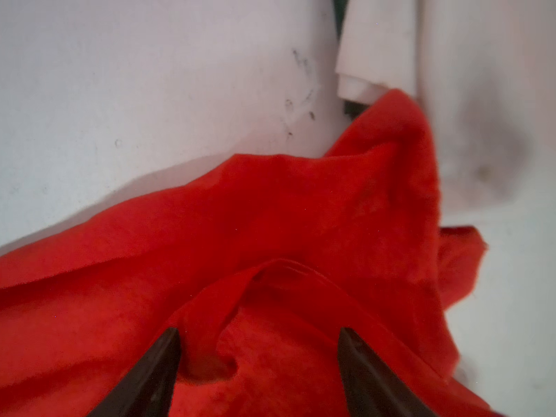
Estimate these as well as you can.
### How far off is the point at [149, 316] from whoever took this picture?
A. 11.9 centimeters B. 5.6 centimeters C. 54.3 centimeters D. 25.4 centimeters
A.

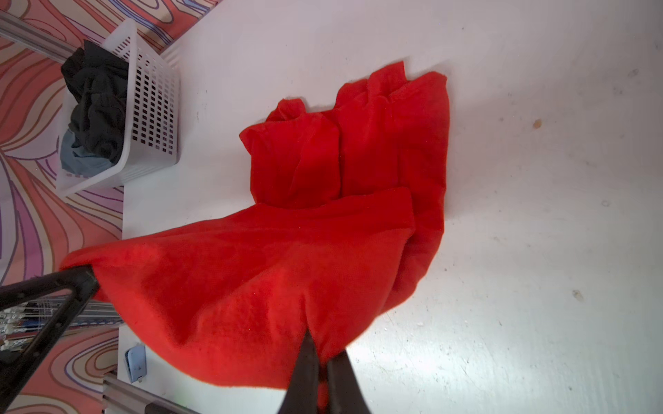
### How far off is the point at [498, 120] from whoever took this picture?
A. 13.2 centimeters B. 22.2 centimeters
B.

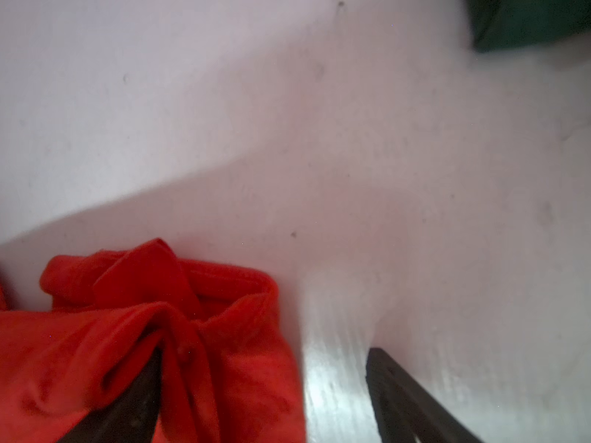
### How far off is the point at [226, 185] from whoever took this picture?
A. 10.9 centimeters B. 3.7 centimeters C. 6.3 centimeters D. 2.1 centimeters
A.

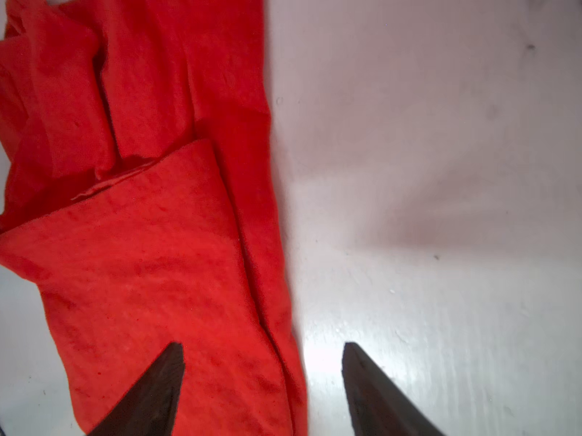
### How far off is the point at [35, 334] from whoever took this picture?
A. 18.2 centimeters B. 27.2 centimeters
B.

